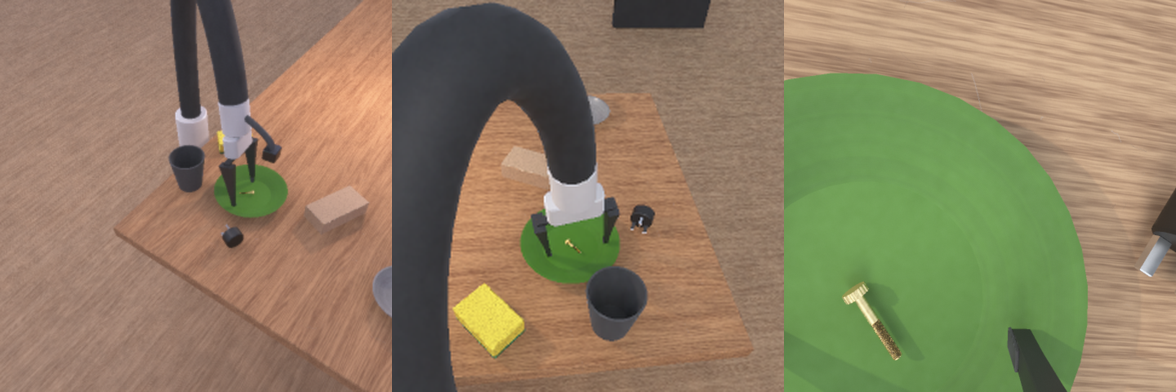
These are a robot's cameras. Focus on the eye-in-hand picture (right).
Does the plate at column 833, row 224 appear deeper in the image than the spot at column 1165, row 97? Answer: No.
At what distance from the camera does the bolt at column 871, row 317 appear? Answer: 12.8 centimetres, roughly.
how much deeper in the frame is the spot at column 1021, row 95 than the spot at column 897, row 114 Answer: Close to 2.6 centimetres.
